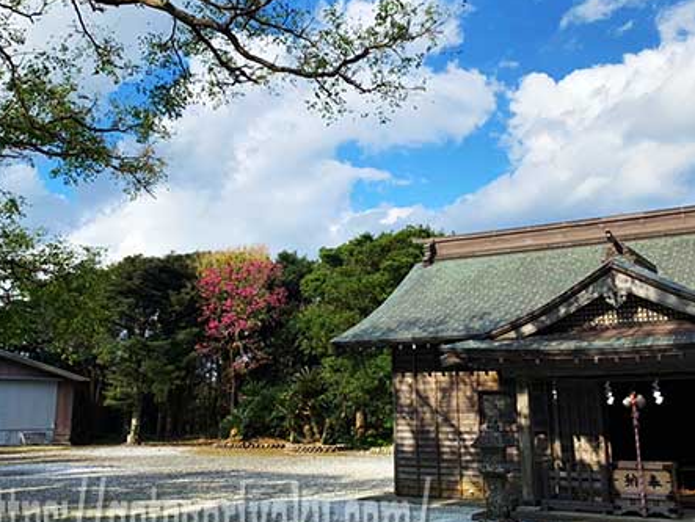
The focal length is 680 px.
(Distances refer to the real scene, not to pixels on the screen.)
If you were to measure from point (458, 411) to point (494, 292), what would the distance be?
257cm

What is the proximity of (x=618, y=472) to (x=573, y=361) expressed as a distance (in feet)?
5.91

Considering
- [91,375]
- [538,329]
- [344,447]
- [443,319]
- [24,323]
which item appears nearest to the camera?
[24,323]

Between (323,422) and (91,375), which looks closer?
(323,422)

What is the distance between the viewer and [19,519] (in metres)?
10.4

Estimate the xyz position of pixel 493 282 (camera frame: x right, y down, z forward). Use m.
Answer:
(3.02, 0.45, 14.07)

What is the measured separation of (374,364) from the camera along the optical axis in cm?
2294

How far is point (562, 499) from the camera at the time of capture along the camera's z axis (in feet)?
35.4

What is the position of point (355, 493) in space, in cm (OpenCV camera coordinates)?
(15, 443, 1328)

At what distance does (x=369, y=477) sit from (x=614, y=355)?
814 cm

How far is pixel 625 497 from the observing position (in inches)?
402

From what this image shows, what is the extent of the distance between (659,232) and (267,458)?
545 inches

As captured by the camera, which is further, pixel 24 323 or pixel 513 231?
pixel 513 231

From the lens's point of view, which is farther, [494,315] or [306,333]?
[306,333]

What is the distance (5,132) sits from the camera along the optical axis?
8.63 metres

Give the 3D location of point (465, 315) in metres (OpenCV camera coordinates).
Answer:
(2.20, 1.02, 12.73)

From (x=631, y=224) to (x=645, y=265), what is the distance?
93.4 inches

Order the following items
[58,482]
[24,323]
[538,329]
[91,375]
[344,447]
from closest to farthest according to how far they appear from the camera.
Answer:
[24,323] → [538,329] → [58,482] → [344,447] → [91,375]

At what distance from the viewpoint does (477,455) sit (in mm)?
12199

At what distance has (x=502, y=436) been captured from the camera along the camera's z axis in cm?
989

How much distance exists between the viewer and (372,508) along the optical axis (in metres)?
11.3

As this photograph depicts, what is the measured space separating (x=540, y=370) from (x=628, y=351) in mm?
1747

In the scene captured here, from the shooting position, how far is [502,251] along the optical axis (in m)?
15.2
